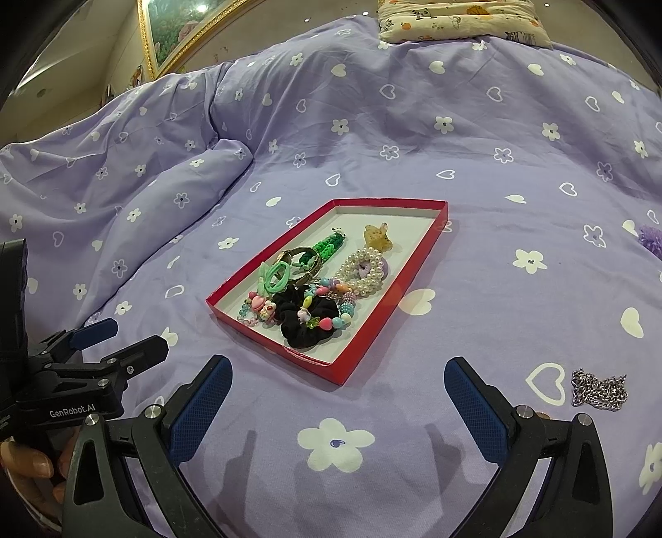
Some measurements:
Q1. i need the depth for the shallow red tray at <389, 311>
Use inches. A rough figure will do. Leave out the unit.
A1. 9

Q2. i need the depth for the black scrunchie at <301, 326>
Use inches. A rough figure will do. Leave out the unit.
A2. 9

Q3. i need the depth for the surface at <377, 318>
Use inches. A rough figure will do. Leave out the unit.
A3. 8

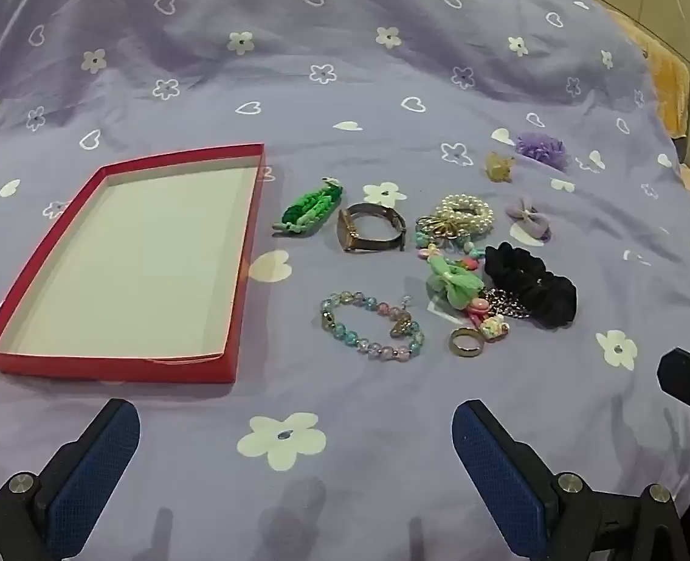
Q4. i need the depth for the empty red tray at <119, 365>
Use inches. A rough figure will do. Leave out the unit.
A4. 8

Q5. i need the depth for the surface at <175, 165>
Use inches. A rough figure will do. Leave out the unit.
A5. 16

Q6. i need the depth for the surface at <414, 292>
Use inches. A rough figure will do. Leave out the unit.
A6. 11

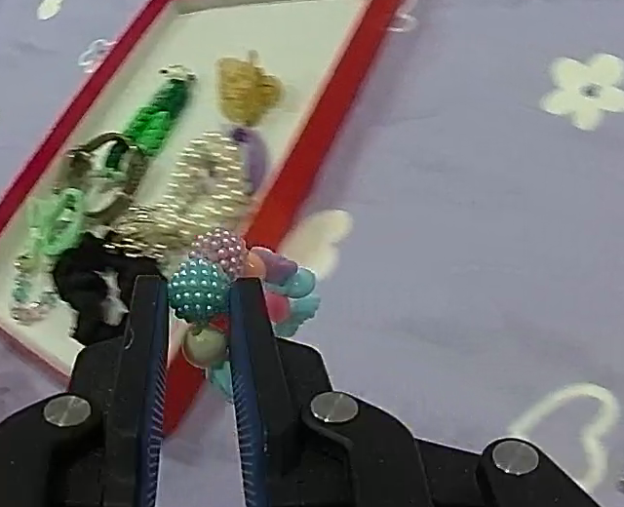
Q7. i need the depth for the surface at <593, 481>
Use inches. A rough figure will do. Leave out the unit.
A7. 7

Q8. i need the depth for the surface at <267, 70>
Use inches. A rough figure will do. Leave out the unit.
A8. 14

Q9. i need the depth for the surface at <548, 308>
Use inches. A rough figure will do. Leave out the unit.
A9. 8

